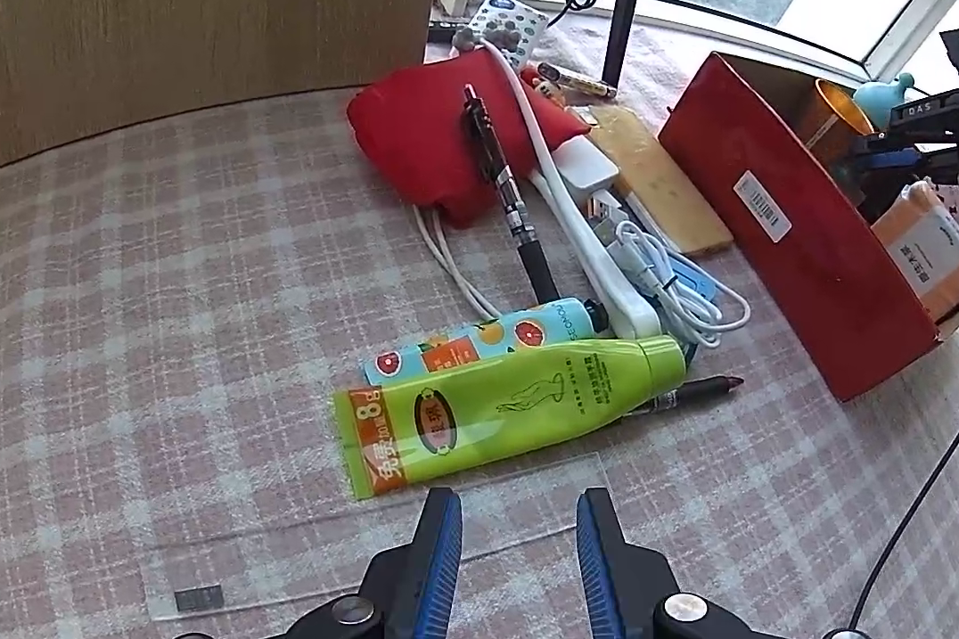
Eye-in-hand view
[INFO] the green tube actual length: 15.3 cm
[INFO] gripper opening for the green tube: 4.1 cm
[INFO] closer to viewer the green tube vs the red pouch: The green tube
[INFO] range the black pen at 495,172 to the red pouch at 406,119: 5.9 cm
